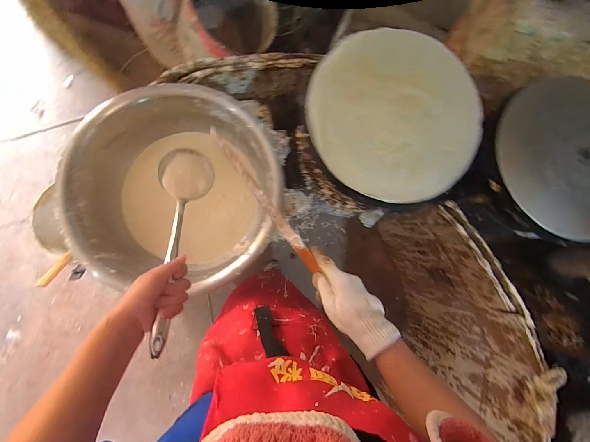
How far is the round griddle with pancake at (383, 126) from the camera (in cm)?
53.5
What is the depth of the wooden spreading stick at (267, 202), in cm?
45.3
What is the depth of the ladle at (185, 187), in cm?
42.3
